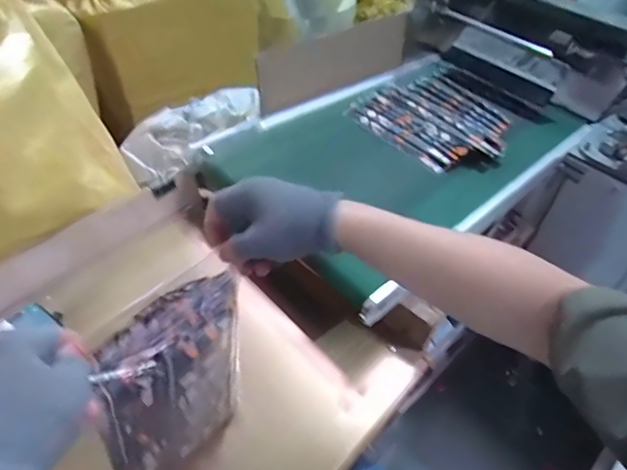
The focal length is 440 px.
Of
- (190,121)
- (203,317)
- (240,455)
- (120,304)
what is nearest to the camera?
(203,317)

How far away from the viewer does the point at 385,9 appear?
2237 millimetres

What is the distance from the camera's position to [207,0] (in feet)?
3.97

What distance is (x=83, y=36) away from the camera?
1.06 metres

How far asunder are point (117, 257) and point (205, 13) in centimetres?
76.0

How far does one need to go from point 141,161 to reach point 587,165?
0.95 meters

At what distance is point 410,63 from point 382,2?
4.563 feet

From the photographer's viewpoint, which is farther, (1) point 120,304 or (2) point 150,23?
(2) point 150,23

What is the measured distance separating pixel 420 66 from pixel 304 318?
649 millimetres

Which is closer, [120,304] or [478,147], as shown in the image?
[478,147]

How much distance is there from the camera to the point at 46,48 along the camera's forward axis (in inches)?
26.87

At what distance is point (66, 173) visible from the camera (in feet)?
2.14

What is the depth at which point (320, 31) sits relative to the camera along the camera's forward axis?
1.62 m

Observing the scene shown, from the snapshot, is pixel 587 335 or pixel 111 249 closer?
pixel 587 335

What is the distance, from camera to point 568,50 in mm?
906

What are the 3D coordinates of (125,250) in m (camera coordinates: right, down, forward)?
(-0.343, 0.028, 0.843)

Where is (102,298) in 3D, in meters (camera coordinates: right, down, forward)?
(-0.387, 0.118, 0.849)

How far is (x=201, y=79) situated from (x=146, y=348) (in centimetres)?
116.7

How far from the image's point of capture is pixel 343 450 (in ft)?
1.87

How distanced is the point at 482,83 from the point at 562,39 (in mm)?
257

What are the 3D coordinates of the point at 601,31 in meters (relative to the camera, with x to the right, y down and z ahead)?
(0.613, -0.435, 0.896)

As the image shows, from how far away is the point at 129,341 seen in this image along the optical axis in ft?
1.21

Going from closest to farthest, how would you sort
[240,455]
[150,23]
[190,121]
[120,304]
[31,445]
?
1. [31,445]
2. [240,455]
3. [120,304]
4. [190,121]
5. [150,23]
